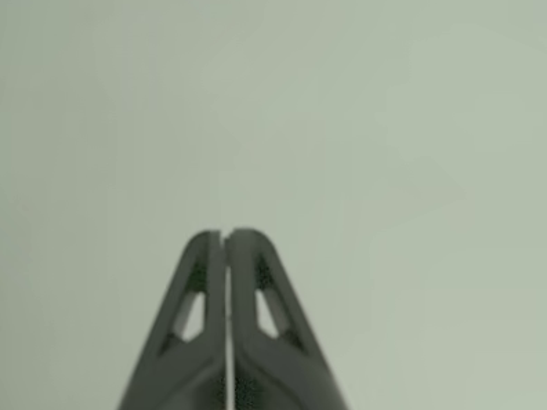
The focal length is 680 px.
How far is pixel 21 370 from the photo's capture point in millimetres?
838

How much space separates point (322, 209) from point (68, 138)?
0.278 meters

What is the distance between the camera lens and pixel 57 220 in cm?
72.2

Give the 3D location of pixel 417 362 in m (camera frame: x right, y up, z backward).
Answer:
(0.178, -0.195, -0.853)

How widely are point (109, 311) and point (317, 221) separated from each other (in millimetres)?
270

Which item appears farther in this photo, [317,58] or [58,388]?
[58,388]

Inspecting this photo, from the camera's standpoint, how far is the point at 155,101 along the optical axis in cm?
65.8

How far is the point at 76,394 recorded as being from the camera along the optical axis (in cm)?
86.1

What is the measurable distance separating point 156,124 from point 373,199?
0.243 meters

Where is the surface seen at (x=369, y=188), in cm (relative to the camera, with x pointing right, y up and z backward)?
(10.1, 1.8, -72.2)

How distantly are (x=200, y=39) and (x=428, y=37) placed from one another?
8.38 inches

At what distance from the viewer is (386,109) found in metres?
0.677

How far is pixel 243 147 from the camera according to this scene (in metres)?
0.689

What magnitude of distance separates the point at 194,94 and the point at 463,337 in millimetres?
444

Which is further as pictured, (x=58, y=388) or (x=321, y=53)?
(x=58, y=388)

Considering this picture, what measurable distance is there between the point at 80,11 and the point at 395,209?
381mm

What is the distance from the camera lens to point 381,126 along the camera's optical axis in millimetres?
687

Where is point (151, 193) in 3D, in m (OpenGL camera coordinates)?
(-0.130, 0.012, -0.711)

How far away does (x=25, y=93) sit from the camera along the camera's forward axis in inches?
25.40

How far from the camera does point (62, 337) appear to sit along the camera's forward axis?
2.657 ft
